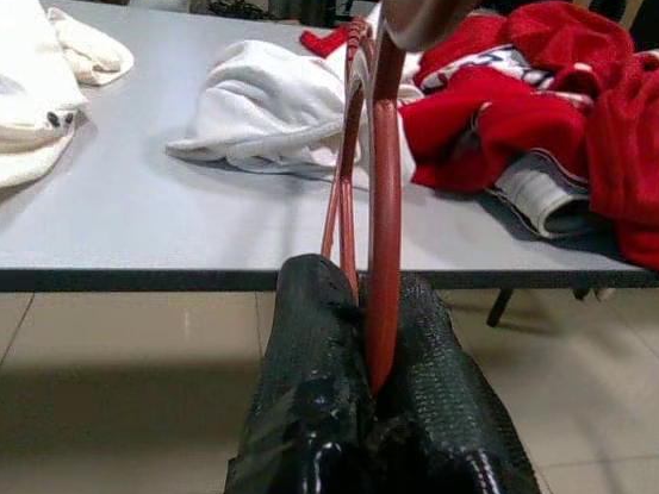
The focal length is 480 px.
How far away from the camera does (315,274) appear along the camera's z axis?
0.08m

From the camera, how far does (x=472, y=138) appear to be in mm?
351

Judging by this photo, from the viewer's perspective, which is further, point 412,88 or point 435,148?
point 412,88

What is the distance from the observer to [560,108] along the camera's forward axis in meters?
0.31

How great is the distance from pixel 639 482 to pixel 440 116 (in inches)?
40.41

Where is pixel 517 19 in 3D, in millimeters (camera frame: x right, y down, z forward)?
(189, -228, 491)

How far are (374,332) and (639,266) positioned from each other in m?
0.33

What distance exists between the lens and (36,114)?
12.68 inches

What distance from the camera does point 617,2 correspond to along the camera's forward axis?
104.8cm

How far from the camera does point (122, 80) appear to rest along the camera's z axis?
485 mm

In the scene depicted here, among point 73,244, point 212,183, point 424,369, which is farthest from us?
point 212,183

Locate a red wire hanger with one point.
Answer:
[384,205]

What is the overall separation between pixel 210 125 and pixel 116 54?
0.836 feet

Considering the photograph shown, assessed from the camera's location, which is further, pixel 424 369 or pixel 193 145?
pixel 193 145

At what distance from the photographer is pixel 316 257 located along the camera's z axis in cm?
8.4

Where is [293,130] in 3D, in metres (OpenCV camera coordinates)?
(-0.025, -0.080, 0.333)

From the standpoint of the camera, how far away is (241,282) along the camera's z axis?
0.27m
